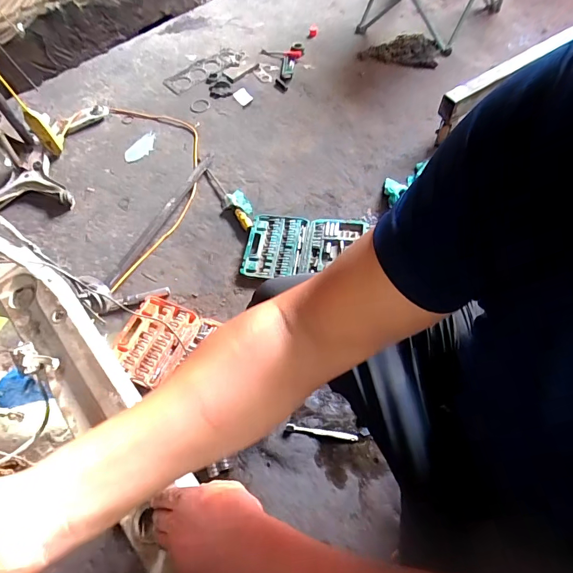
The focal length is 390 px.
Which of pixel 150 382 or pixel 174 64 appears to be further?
pixel 174 64

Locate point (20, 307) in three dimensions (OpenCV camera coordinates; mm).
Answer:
(-468, 37, 690)

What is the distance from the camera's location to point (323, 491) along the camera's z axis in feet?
3.126

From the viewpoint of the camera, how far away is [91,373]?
1.969 ft

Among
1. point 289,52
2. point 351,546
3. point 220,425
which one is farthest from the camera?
point 289,52

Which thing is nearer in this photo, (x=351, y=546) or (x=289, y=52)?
(x=351, y=546)

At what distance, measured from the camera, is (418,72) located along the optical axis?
1650 millimetres

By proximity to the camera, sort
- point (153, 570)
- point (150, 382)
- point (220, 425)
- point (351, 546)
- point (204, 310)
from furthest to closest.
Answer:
1. point (204, 310)
2. point (150, 382)
3. point (351, 546)
4. point (153, 570)
5. point (220, 425)

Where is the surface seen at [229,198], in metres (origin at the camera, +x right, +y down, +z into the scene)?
(-0.208, -0.322, 1.432)

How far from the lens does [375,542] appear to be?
88.3 cm

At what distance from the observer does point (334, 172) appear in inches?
57.45

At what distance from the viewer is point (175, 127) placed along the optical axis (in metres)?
1.626

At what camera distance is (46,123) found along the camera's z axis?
1563mm

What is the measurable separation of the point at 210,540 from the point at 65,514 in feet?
0.566

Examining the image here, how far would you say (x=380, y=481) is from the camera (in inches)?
37.26

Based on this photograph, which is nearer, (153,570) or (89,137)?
(153,570)

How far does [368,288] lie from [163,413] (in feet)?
0.651

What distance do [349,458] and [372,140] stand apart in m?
1.149

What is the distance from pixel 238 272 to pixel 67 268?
1.959 feet

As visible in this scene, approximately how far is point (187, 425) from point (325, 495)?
0.756 m

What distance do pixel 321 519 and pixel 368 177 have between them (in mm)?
1100

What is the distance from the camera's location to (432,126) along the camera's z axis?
4.858 feet

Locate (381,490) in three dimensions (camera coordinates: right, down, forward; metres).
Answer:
(0.227, 0.488, 0.936)
